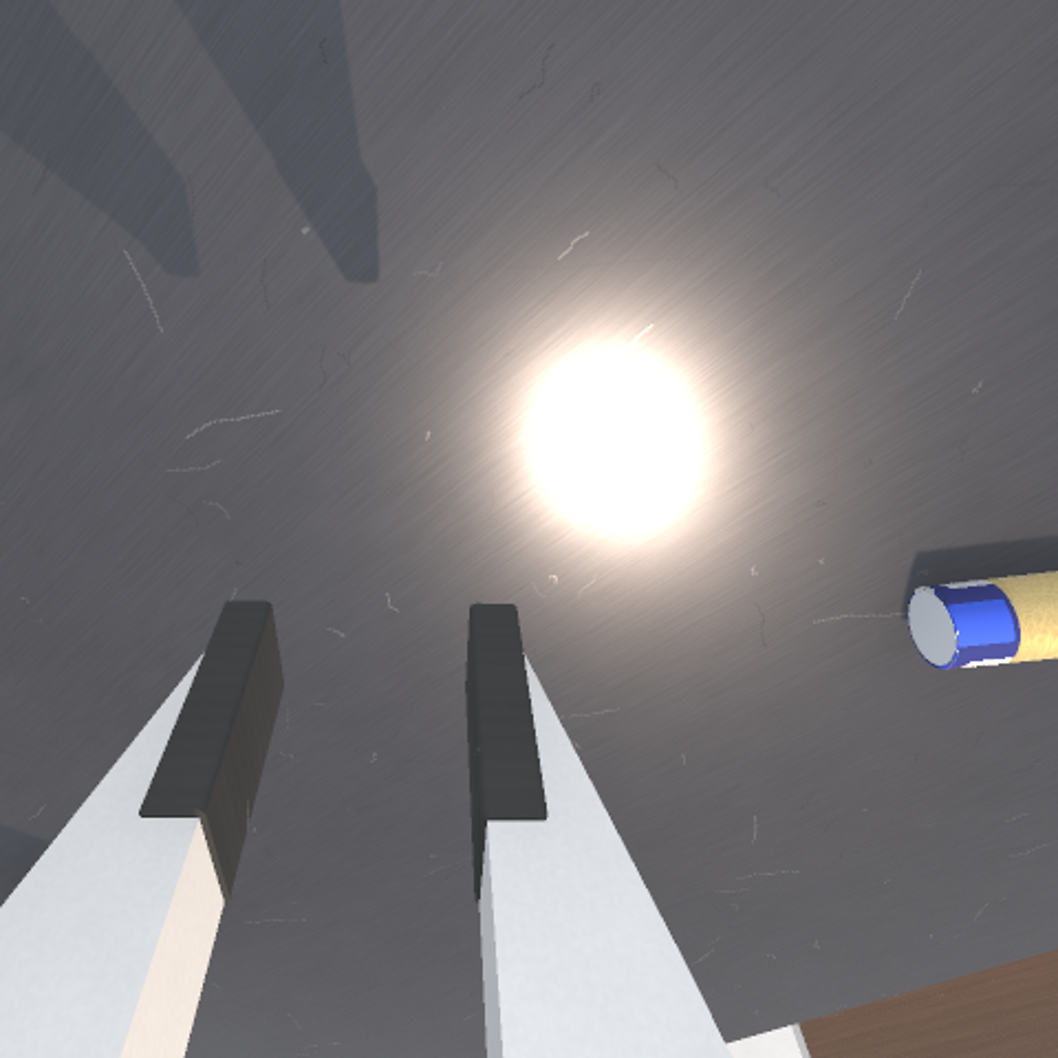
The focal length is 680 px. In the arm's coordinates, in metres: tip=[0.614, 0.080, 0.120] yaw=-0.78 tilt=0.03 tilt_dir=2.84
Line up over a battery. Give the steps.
Battery: at (1023, 618)
Going straight down, the gripper lands at: (406, 422)
Gap right in the image ≈ 0.181 m
Gap up in the image ≈ -0.048 m
Image right, in the arm's axes = (cos(yaw), sin(yaw)) = (cos(-0.78), sin(-0.78)) = (0.711, -0.703)
Image up, in the arm's axes = (-sin(yaw), cos(yaw)) = (0.703, 0.711)
Move = gap right × image right + gap up × image up = 0.181 × (0.711, -0.703) + (-0.048) × (0.703, 0.711) = (0.095, -0.161) m
Goal = tip + move = (0.614, 0.080) + (0.095, -0.161) = (0.709, -0.081) m
Length of the move = √(0.095² + (-0.161)²) = 0.187 m
Lined up before moving (within 0.02 m)? 0.187 ≥ 0.02, so no
